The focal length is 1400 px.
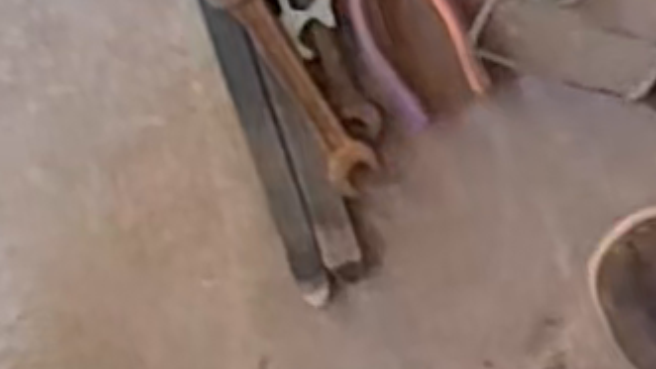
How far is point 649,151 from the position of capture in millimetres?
710

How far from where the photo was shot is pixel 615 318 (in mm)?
700

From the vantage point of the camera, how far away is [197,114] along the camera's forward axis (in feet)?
2.353

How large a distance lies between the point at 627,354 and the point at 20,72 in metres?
0.339

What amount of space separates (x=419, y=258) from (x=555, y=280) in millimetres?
72

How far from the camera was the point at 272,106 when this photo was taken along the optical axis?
0.711 m

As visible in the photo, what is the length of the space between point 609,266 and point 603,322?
34 millimetres

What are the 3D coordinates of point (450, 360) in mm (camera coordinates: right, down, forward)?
(64, 91, 730)

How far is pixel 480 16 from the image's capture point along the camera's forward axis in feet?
2.273

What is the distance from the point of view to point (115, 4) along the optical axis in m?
0.712

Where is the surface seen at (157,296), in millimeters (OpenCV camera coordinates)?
(-87, 57, 728)

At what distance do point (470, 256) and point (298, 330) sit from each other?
9.8 centimetres

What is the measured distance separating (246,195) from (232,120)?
40 millimetres

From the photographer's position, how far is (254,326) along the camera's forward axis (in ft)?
2.402

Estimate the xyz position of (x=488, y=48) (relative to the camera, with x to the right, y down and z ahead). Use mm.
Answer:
(80, -68, 696)

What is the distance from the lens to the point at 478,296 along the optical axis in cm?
72.5

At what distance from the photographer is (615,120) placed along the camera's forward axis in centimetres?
70.7

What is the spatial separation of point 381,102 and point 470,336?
0.430 feet
